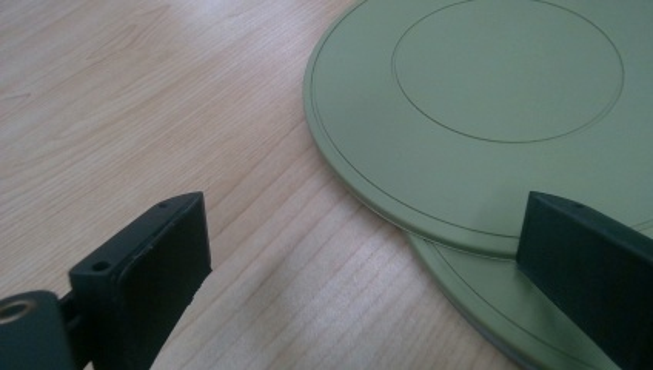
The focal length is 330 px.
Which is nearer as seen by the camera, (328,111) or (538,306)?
(538,306)

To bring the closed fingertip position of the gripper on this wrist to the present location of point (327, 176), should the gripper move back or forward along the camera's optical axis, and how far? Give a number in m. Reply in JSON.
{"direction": "forward", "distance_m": 0.023}

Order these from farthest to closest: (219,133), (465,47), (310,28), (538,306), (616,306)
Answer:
(310,28)
(219,133)
(465,47)
(538,306)
(616,306)

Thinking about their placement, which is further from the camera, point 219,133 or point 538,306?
point 219,133

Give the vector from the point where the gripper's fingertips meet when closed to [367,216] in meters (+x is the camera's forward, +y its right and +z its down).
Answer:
(0.012, 0.005, 0.005)

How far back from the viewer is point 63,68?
0.201 m

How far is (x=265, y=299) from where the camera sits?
11.4cm

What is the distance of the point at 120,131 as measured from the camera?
0.166 meters

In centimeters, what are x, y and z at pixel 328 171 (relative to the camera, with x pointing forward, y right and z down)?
(13.6, 0.2, -0.5)

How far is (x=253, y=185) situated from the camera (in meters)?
0.138

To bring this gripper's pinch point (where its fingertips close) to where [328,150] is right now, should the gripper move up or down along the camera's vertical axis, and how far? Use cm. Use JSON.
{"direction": "up", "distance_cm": 1.8}

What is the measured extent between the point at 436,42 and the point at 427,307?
0.104 m

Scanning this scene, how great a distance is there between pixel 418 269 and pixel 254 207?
0.216 ft

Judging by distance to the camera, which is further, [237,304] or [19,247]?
[19,247]

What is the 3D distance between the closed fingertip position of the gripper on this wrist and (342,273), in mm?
25

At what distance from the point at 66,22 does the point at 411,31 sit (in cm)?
23.5

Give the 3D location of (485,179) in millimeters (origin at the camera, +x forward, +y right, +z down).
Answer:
(98, 47, -1)

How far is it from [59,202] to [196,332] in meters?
0.095

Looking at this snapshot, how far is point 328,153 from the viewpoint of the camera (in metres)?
0.113

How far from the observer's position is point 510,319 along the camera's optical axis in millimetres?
89

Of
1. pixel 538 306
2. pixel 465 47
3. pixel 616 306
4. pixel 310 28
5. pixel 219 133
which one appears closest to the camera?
pixel 616 306

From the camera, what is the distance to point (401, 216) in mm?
97

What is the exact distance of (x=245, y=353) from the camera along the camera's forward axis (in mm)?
107

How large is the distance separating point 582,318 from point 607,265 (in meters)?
0.014

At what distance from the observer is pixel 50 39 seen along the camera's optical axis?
0.220 m

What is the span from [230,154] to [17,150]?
11.9 cm

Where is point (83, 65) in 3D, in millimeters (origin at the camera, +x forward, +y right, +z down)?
(199, -145, -72)
